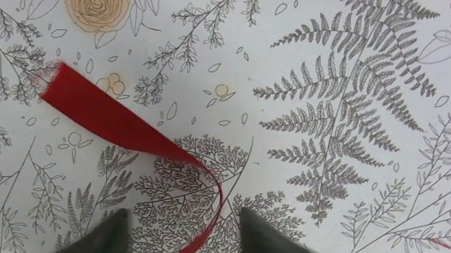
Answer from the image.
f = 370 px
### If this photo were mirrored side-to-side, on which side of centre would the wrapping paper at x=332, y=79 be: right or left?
left

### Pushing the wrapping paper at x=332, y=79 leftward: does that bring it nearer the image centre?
yes

